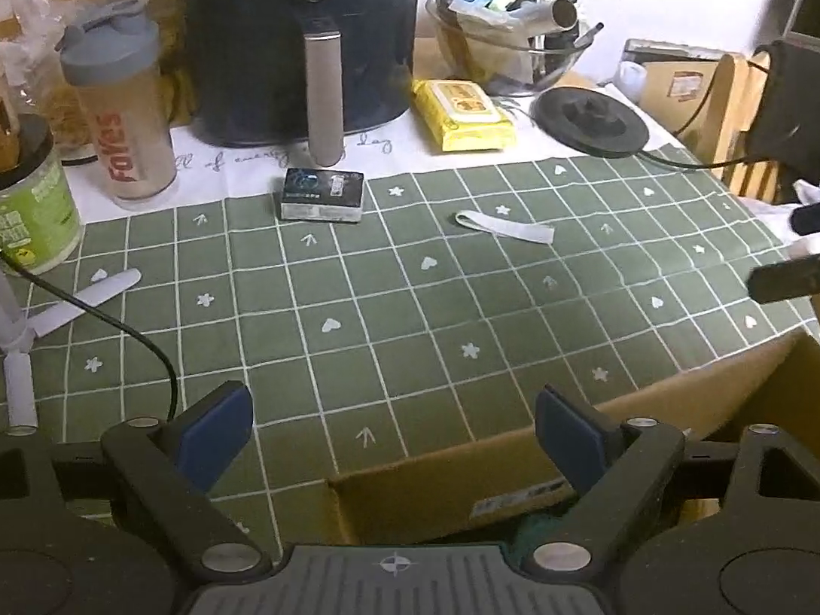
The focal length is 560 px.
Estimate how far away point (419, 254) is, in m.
0.495
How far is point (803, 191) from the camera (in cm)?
60.8
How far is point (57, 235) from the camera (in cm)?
43.7
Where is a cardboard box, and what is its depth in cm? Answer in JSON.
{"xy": [799, 417], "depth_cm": 24.3}
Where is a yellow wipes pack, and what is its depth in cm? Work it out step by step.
Pixel: (461, 114)
Edges: (419, 118), (505, 113)
Apparent size = sqrt((505 - 419)^2 + (118 - 113)^2) = 86 px
Actual size ≈ 9.8 cm
Depth = focal length * actual size / apparent size = 560 * 9.8 / 86 = 63.8 cm
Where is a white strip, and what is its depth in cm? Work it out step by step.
Pixel: (505, 226)
Edges: (455, 217), (554, 237)
Apparent size = sqrt((554 - 455)^2 + (237 - 217)^2) = 101 px
Actual size ≈ 9.7 cm
Depth = focal length * actual size / apparent size = 560 * 9.7 / 101 = 53.8 cm
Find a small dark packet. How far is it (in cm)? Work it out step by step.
Pixel: (322, 196)
Edges: (279, 193), (363, 196)
Apparent size = sqrt((363 - 279)^2 + (196 - 193)^2) = 84 px
Actual size ≈ 7.6 cm
Depth = focal length * actual size / apparent size = 560 * 7.6 / 84 = 50.7 cm
